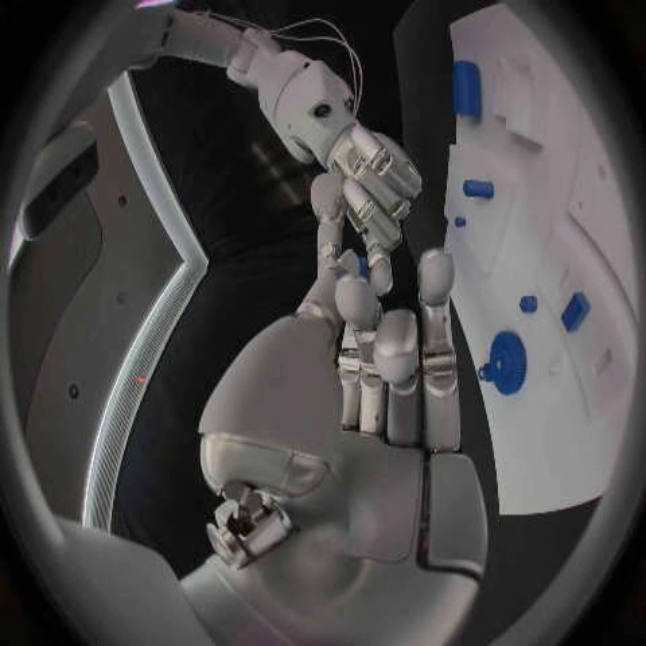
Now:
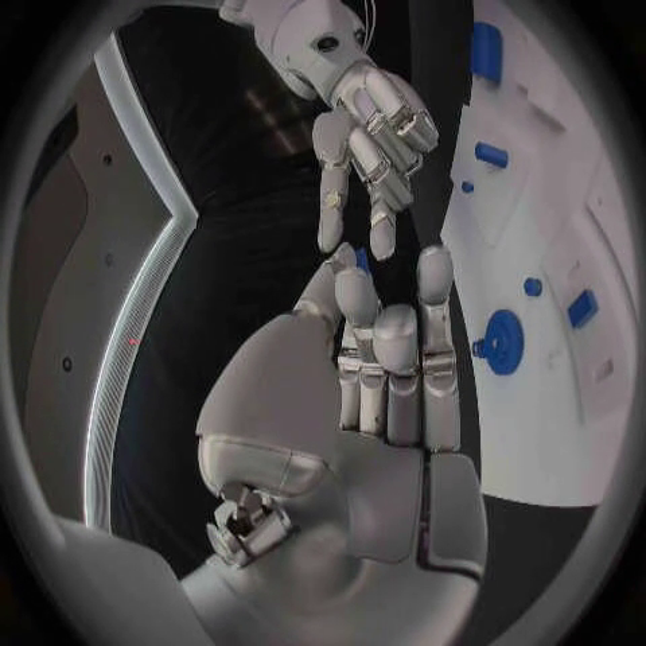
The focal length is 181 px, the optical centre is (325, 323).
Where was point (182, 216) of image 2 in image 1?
[193, 261]
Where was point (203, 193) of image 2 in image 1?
[213, 240]
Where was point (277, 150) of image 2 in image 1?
[283, 200]
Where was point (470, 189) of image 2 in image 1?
[462, 223]
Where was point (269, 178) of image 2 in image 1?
[276, 227]
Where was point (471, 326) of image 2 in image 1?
[476, 353]
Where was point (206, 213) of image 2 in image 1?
[216, 260]
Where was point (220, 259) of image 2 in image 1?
[229, 305]
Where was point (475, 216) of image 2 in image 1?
[470, 247]
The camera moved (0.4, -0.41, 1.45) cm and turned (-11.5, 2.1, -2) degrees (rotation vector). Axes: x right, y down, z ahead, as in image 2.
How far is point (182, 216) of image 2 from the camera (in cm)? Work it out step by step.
Same point in image 1: (193, 261)
Lens distortion: too large to triangulate
Estimated depth ≈ 103.2 cm
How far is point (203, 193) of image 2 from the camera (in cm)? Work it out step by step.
Same point in image 1: (213, 240)
Lens distortion: too large to triangulate
Estimated depth ≈ 104.2 cm
